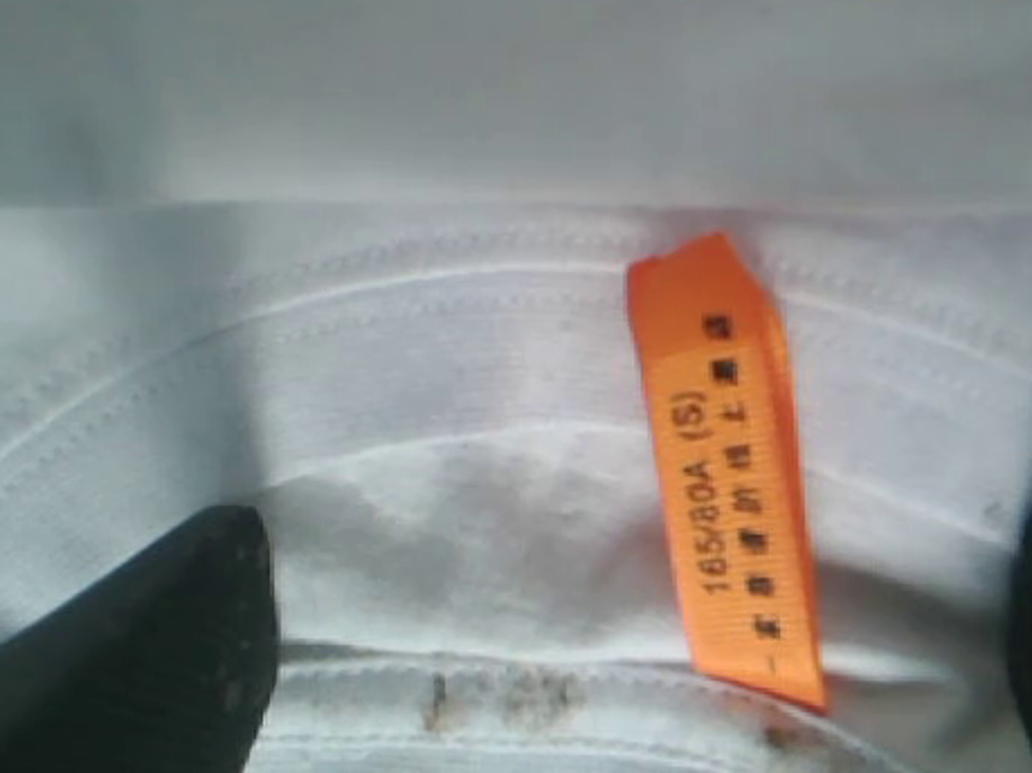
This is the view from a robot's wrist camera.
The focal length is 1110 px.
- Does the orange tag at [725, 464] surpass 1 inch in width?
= nope
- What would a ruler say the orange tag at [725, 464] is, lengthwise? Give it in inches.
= 1.9
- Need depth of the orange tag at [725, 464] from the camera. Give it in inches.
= 4.2
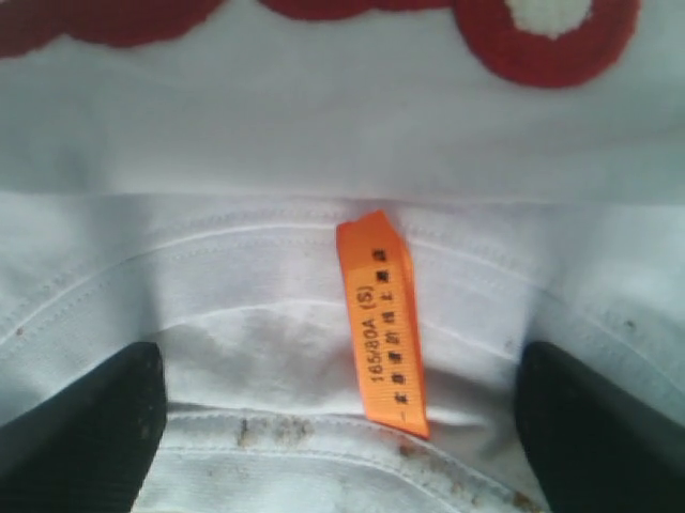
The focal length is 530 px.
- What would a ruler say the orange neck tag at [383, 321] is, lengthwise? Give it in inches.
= 1.9
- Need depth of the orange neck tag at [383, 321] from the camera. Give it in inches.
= 4.2
